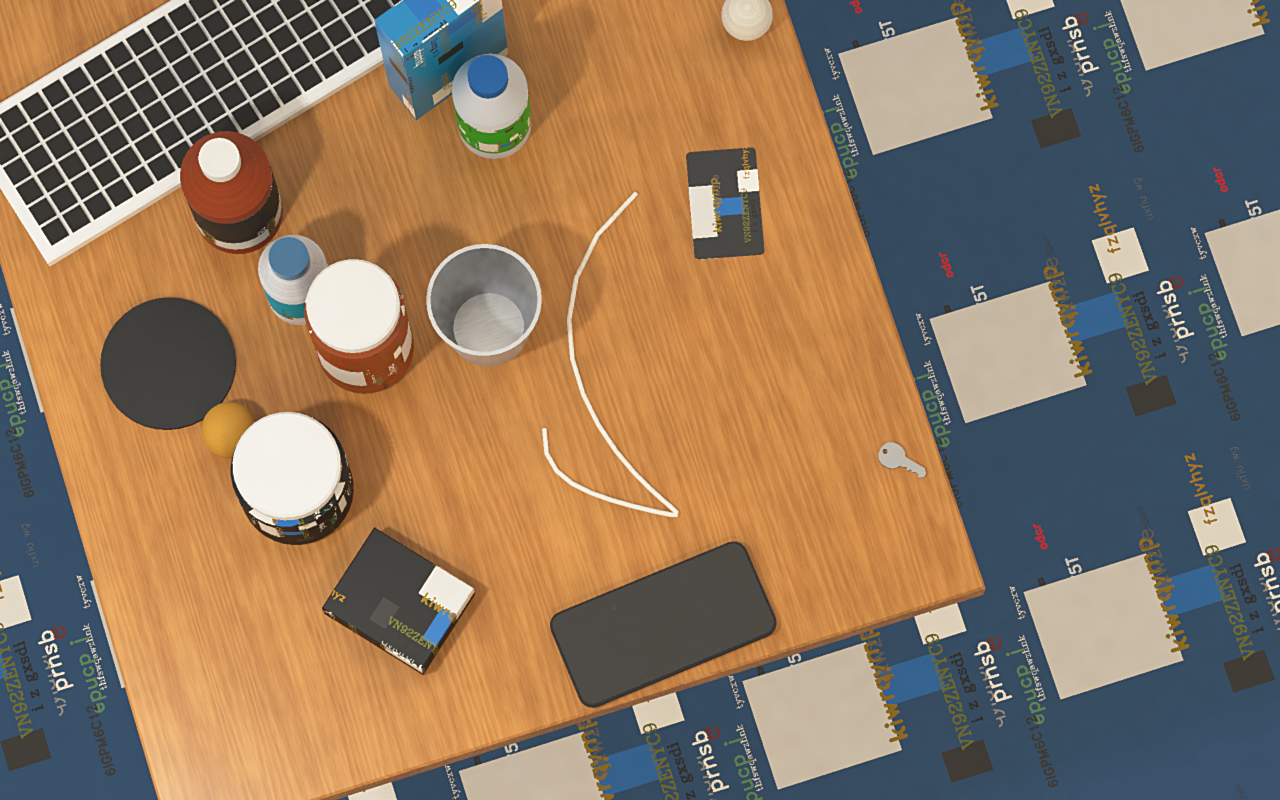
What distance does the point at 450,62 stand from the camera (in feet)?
10.557

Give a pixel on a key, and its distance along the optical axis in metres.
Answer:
(898, 459), 3.222 metres

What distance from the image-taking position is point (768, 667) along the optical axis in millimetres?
4104

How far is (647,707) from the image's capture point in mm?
4096

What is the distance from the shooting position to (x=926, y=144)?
422.0 cm

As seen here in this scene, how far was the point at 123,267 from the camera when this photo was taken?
326.4cm

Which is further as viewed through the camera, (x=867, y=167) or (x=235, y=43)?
(x=867, y=167)

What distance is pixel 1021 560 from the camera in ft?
13.536

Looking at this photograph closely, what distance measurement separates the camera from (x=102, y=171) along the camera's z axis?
3.263 meters

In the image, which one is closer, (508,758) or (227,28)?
(227,28)

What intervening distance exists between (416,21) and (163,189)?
26.7 centimetres

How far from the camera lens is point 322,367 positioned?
3225 mm

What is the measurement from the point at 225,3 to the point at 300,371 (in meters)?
0.297

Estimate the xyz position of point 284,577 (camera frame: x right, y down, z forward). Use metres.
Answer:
(-0.269, 0.134, 3.208)

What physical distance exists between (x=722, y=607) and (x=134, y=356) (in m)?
0.489

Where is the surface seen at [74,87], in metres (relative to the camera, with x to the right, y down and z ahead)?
(-0.437, -0.241, 3.278)

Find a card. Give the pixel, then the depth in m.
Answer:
(725, 203), 3.271 m
